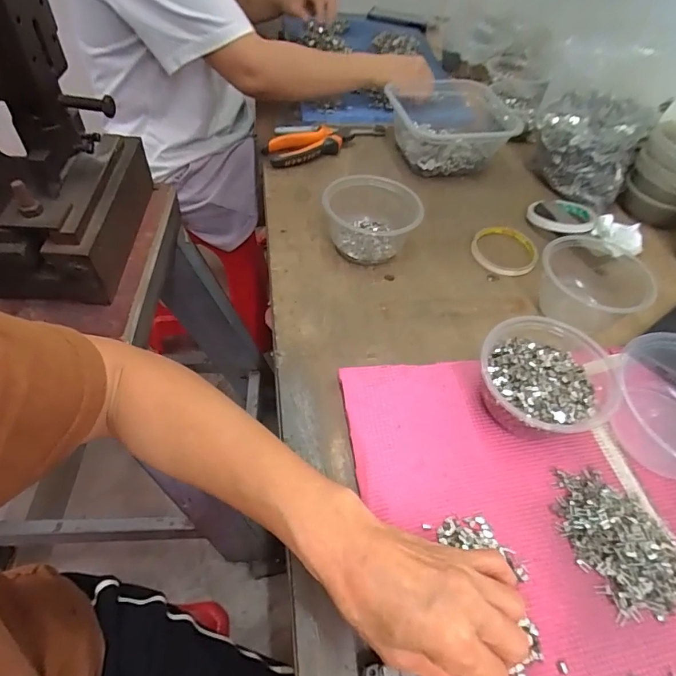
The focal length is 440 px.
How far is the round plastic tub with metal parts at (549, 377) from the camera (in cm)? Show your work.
Endpoints: (480, 388), (619, 388)
True span ≈ 12.6 cm
Span in the image = 619 − 480 = 139 px
Distance = focal length × true span / span in the image = 440 × 12.6 / 139 = 39.9 cm
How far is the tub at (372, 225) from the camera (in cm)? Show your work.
Endpoints: (324, 213), (424, 213)
True span ≈ 12.2 cm
Span in the image = 424 − 324 = 100 px
Distance = focal length × true span / span in the image = 440 × 12.2 / 100 = 53.7 cm
